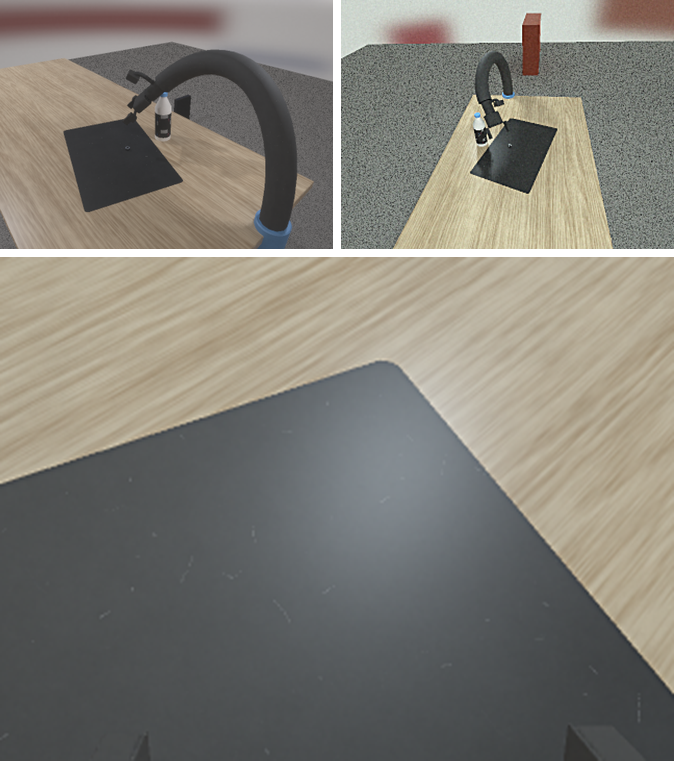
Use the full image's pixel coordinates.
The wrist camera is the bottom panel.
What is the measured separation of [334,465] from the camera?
1.120ft

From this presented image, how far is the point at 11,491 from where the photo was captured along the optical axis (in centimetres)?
29.9

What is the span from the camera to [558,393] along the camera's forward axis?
0.405 metres

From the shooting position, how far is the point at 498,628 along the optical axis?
0.297 metres

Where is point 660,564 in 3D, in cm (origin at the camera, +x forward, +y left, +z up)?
(33.6, -17.8, -3.2)

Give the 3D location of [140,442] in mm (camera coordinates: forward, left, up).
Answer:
(330, 112, 38)

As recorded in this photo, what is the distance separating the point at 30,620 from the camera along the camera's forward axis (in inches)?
10.24

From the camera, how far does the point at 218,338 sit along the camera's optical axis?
0.389 metres

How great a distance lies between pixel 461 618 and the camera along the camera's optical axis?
0.297 metres

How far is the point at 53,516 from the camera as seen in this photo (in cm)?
29.4

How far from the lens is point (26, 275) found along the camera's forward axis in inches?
15.63
